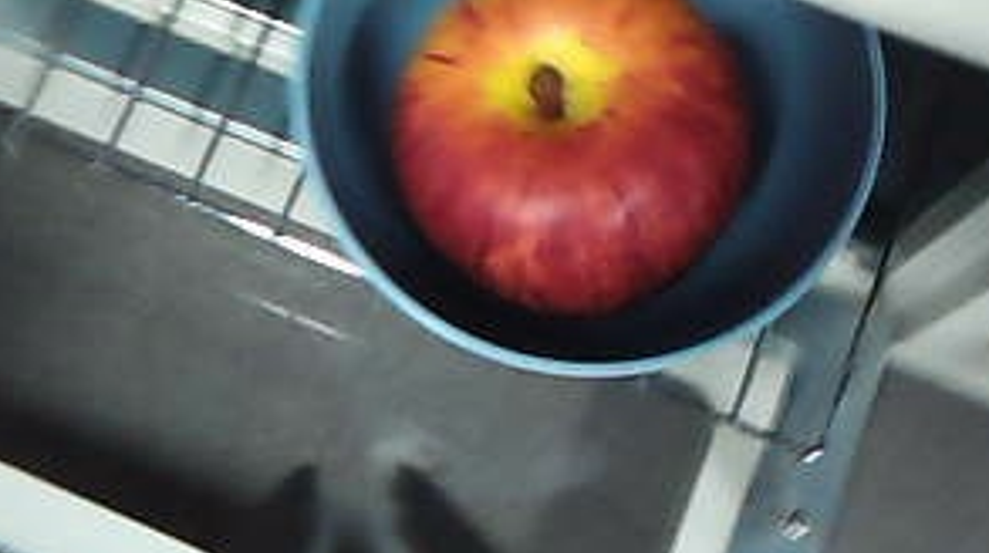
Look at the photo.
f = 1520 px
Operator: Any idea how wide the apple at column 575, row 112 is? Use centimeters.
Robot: 7.1 cm, roughly.
